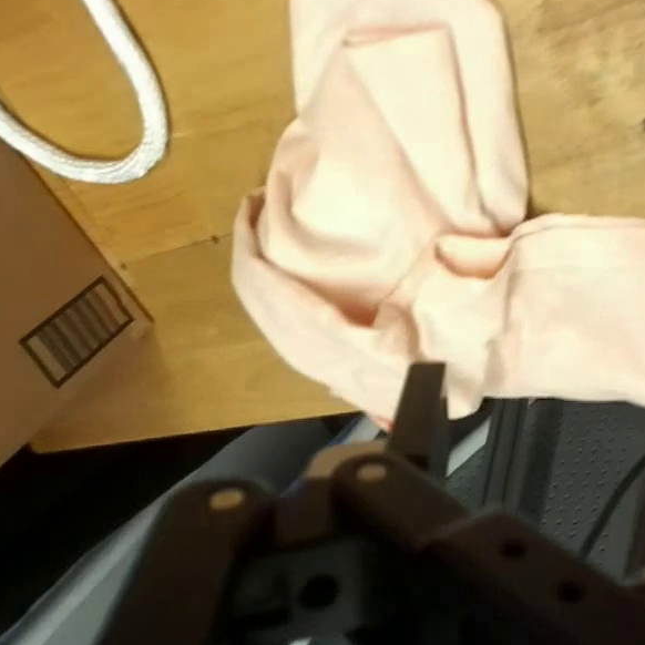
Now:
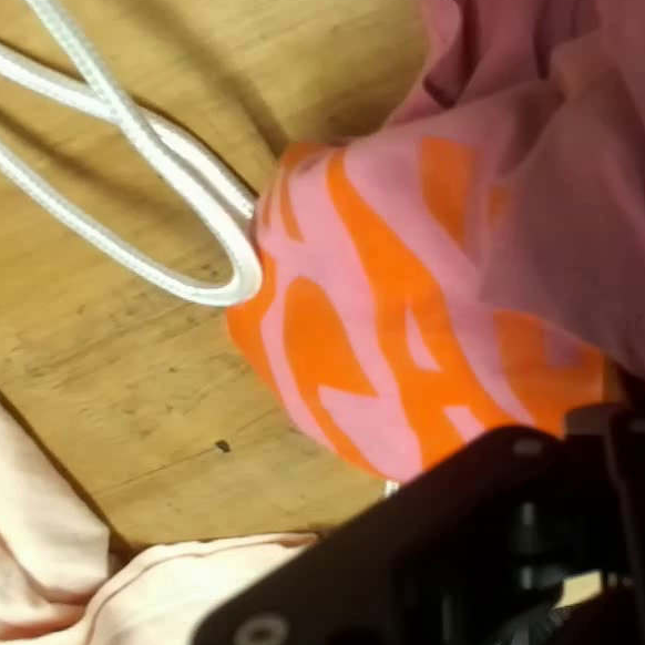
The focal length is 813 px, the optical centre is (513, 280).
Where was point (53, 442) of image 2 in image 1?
[525, 98]
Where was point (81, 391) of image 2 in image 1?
[567, 53]
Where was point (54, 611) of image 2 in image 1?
[490, 227]
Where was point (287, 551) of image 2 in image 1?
out of view
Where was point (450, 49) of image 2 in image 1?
out of view
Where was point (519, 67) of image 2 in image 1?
out of view
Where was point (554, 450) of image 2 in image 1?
on the gripper
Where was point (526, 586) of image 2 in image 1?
on the gripper
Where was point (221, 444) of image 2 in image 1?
out of view
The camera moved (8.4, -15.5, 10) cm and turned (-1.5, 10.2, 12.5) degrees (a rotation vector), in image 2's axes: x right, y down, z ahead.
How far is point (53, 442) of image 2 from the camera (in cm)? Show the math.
Match in image 1: (525, 98)
Lens distortion: small
Corrected for the turn = (525, 98) rotated by (1.5, -10.2, -12.5) degrees = (336, 90)
Shift in y = 90 − 442 = -352 px
Pixels from centre = 90 − 280 = -190 px
Depth = (focal length × move down − pixels from centre × move ahead) ÷ shift = (813 × (-15.5) − (-190) × 10) ÷ (-352) = (-12601.5 − (-1900)) ÷ (-352) = -10701.5 ÷ (-352) = 30.4 cm
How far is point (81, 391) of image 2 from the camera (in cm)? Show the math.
Match in image 1: (567, 53)
Lens distortion: small
Corrected for the turn = (567, 53) rotated by (1.5, -10.2, -12.5) degrees = (369, 37)
Shift in y = 37 − 391 = -354 px
Pixels from centre = 37 − 280 = -243 px
Depth = (focal length × move down − pixels from centre × move ahead) ÷ shift = (813 × (-15.5) − (-243) × 10) ÷ (-354) = (-12601.5 − (-2430)) ÷ (-354) = -10171.5 ÷ (-354) = 28.7 cm
